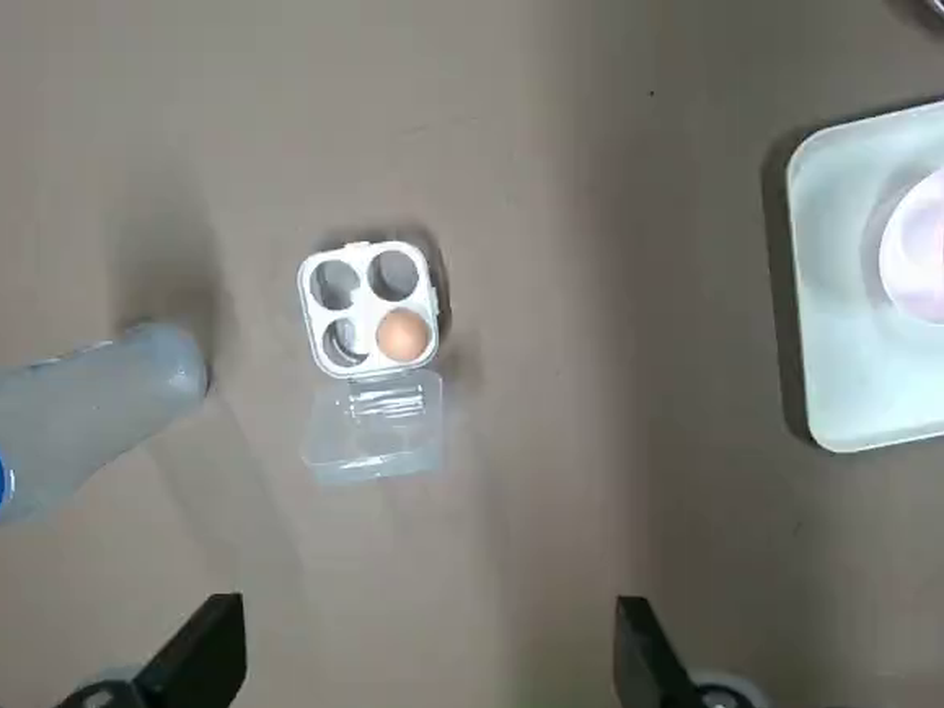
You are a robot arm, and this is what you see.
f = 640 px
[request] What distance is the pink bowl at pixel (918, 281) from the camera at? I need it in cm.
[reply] 47.9 cm
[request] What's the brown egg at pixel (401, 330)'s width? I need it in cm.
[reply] 3.7 cm
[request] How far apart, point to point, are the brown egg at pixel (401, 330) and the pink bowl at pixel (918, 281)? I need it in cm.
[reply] 39.7 cm
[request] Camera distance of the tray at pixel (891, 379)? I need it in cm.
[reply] 53.0 cm
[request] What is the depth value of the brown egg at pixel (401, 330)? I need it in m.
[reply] 0.483 m
